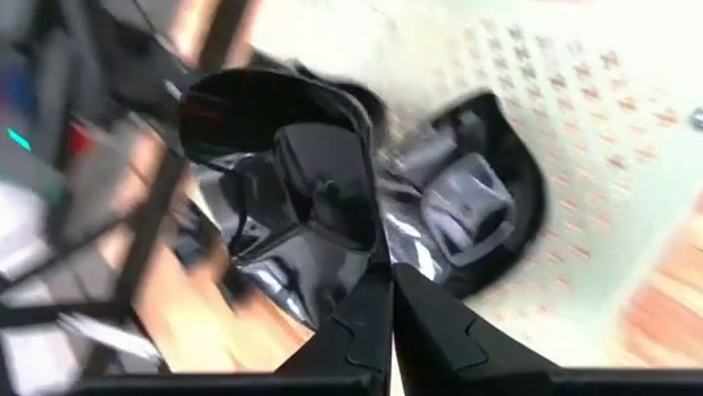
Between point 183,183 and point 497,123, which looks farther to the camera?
point 183,183

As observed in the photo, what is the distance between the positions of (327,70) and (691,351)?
30.7 centimetres

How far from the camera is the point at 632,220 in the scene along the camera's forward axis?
0.176 metres

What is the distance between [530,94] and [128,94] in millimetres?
545

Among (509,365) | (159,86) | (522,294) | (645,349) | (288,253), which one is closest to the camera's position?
(509,365)

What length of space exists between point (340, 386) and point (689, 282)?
0.335 m

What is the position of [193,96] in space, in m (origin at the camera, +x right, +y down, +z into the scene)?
(-0.046, -0.030, 0.125)

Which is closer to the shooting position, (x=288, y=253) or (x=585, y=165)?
(x=288, y=253)

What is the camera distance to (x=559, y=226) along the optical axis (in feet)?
0.636

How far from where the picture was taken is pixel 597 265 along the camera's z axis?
7.18 inches

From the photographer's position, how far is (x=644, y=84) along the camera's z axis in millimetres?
178

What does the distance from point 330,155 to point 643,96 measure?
0.485 feet

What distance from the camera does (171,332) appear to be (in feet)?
2.183

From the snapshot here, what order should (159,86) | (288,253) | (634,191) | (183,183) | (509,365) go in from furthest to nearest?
(183,183) > (159,86) > (634,191) > (288,253) > (509,365)

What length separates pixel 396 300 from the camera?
0.086m

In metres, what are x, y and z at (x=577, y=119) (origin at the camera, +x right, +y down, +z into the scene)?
(0.104, -0.036, 0.194)

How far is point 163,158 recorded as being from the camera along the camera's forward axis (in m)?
0.690

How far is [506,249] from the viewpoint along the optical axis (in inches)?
7.21

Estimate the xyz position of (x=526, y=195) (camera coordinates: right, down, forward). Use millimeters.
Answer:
(74, -1, 179)

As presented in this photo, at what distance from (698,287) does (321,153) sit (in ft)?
0.966

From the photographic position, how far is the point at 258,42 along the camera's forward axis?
35.2 centimetres

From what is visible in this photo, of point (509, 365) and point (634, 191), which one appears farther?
point (634, 191)

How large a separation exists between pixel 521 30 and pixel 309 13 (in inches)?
6.41
